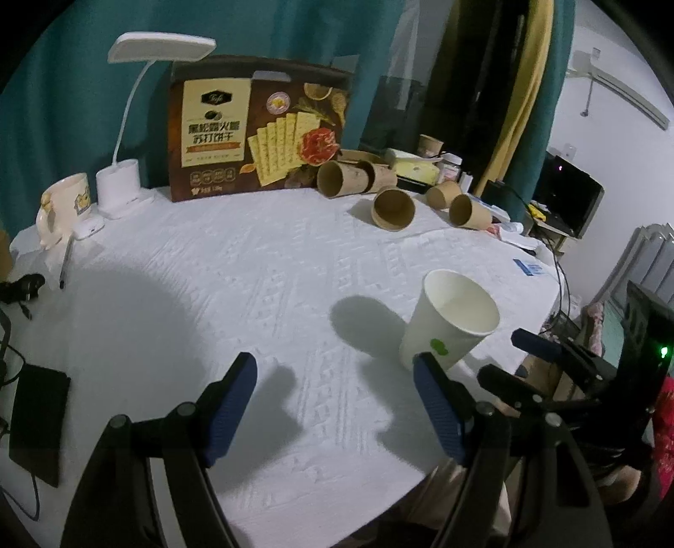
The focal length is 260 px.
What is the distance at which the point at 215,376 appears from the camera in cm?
18.6

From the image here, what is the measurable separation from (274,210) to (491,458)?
42.8cm

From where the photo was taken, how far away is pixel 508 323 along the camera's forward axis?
30.8cm

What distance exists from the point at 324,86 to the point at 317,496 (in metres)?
0.563

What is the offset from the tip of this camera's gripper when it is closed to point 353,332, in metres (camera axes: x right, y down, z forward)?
(0.020, 0.010, 0.122)

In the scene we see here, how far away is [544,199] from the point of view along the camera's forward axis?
1318 millimetres

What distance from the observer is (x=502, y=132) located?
79.4cm

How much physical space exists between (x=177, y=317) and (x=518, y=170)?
132.7 cm

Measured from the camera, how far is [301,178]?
489 millimetres

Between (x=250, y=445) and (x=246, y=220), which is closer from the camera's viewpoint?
(x=250, y=445)

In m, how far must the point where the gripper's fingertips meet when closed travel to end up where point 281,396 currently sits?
0.087

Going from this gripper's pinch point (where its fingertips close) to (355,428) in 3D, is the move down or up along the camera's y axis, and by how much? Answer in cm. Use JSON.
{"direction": "down", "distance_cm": 7.4}

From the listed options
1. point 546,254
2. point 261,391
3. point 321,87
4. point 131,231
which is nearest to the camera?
point 261,391

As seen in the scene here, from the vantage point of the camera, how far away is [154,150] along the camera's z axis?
1.270ft

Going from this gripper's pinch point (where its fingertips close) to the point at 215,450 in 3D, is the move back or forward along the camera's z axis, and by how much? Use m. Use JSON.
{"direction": "back", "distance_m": 0.067}

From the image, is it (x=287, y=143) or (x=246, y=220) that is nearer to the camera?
(x=246, y=220)

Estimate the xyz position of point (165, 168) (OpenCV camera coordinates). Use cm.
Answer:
(-36.1, -25.4, 42.9)

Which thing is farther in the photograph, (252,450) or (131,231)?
(131,231)

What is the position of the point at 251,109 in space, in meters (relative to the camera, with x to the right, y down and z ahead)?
(-0.137, -0.295, 0.343)

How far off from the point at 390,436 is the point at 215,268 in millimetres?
251

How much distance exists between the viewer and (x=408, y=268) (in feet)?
1.170

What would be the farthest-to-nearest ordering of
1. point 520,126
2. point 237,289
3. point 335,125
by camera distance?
point 520,126 → point 335,125 → point 237,289

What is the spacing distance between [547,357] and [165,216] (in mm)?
530

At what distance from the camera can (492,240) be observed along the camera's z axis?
1.679 feet

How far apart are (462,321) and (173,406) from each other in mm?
254

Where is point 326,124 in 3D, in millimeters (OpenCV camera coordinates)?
(-14, -314, 430)

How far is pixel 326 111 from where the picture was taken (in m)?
0.409
